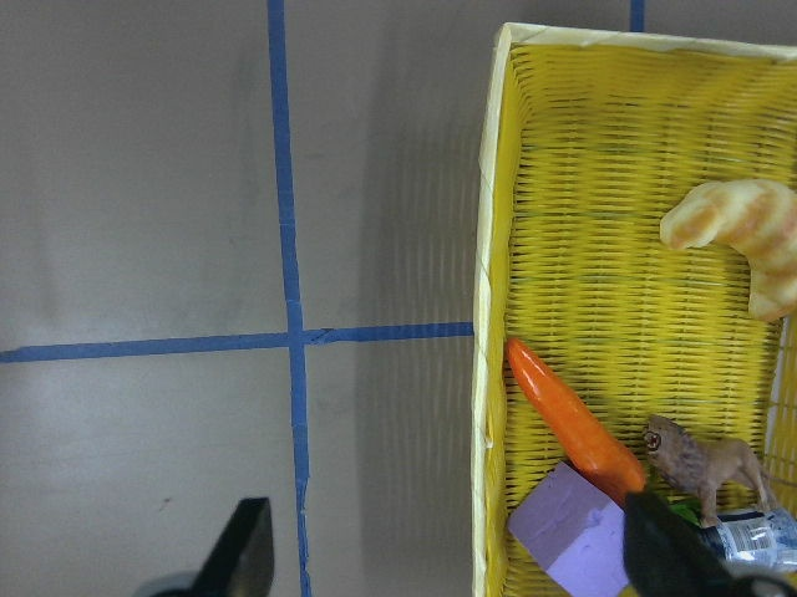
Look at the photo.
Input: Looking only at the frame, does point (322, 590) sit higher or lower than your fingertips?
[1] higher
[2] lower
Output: [2]
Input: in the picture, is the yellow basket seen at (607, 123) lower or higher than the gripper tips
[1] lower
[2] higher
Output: [2]
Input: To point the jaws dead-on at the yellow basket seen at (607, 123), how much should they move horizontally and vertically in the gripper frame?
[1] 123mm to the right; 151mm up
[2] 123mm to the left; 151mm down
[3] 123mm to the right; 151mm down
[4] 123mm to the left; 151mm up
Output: [1]
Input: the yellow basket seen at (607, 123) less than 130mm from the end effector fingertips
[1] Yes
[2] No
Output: [2]
